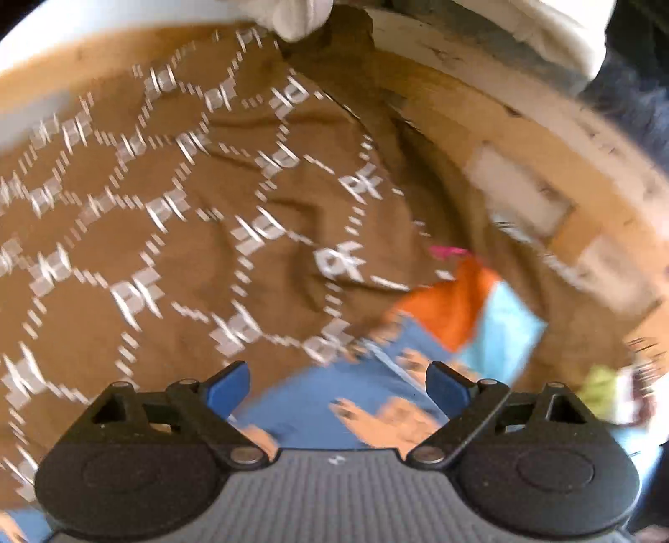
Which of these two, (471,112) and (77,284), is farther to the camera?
(471,112)

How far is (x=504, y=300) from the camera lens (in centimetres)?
21.5

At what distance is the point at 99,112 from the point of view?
0.196 m

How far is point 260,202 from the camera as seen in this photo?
20.8 cm

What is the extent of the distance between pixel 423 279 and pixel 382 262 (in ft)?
0.106

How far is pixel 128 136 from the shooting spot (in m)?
0.219

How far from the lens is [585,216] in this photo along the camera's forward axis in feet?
0.924

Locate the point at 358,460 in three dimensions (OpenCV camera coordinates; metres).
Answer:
(0.004, 0.036, 0.058)

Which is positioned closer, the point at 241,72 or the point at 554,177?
the point at 241,72

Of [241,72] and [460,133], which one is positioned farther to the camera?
[460,133]

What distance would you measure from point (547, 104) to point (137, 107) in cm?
44.6

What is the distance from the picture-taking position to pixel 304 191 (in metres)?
0.210

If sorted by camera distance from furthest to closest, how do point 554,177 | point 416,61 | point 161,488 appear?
point 416,61 > point 554,177 > point 161,488

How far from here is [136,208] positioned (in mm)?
189

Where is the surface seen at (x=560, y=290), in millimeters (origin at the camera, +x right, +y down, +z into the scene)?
(192, 1, 220)

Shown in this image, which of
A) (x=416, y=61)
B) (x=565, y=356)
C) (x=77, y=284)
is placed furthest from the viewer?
(x=416, y=61)

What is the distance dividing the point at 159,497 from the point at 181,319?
0.156 metres

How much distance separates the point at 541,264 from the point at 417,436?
18.6cm

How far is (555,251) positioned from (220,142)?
39.9 centimetres

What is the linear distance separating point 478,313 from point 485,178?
246 millimetres

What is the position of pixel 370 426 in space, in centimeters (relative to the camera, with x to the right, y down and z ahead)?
(2.0, 8.6, 18.1)

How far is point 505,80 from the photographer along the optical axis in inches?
10.83

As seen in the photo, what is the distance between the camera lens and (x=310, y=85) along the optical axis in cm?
21.5
